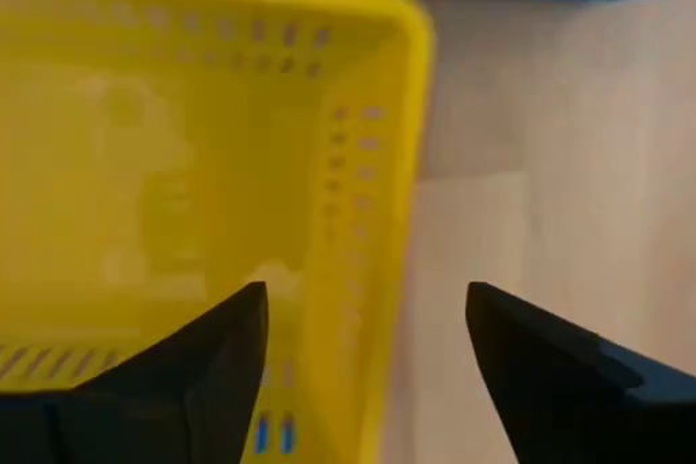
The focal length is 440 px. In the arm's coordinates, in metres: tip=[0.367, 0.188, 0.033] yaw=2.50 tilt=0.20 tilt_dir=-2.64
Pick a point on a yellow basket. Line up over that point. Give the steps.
Yellow basket: pixel (162, 120)
Where the gripper would land: (373, 296)
Offset right in the picture ≈ -0.060 m
Offset up in the picture ≈ 0.045 m
Picture right, in the arm's axes = (cos(yaw), sin(yaw)) = (cos(2.50), sin(2.50)) = (-0.801, 0.598)
Picture up, in the arm's axes = (-sin(yaw), cos(yaw)) = (-0.598, -0.801)
Move = offset right * picture right + offset up * picture up = -0.060 * (-0.801, 0.598) + 0.045 * (-0.598, -0.801) = (0.021, -0.072) m
Goal = tip + move = (0.367, 0.188) + (0.021, -0.072) = (0.388, 0.116) m
Distance to move = sqrt(0.021^2 + (-0.072)^2) = 0.075 m
Already lined up (within 0.02 m)? 0.075 >= 0.02, so no
